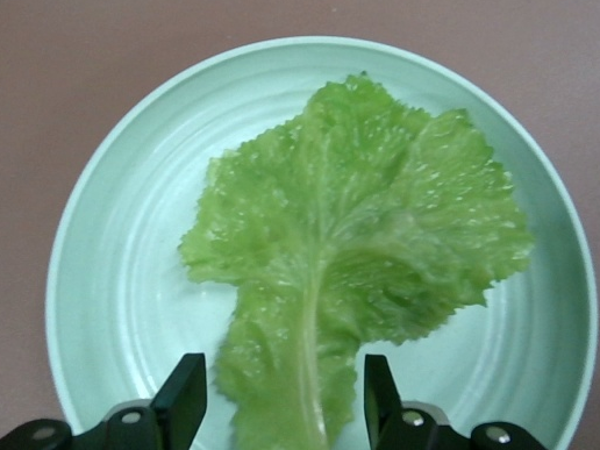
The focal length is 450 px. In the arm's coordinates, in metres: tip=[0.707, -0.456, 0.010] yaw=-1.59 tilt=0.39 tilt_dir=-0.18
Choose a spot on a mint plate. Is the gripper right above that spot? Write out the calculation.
Mint plate: at (100, 288)
Going straight down, the gripper lands at: (283, 392)
Offset right in the image ≈ -0.068 m
Offset up in the image ≈ 0.038 m
Image right, in the arm's axes = (cos(yaw), sin(yaw)) = (cos(-1.59), sin(-1.59)) = (-0.019, -1.000)
Image up, in the arm's axes = (-sin(yaw), cos(yaw)) = (1.000, -0.019)
Move = offset right × image right + offset up × image up = -0.068 × (-0.019, -1.000) + 0.038 × (1.000, -0.019) = (0.039, 0.067) m
Goal = tip + move = (0.707, -0.456) + (0.039, 0.067) = (0.746, -0.389) m
Length of the move = √(0.039² + 0.067²) = 0.078 m
Lined up (within 0.02 m)? 0.078 ≥ 0.02, so no
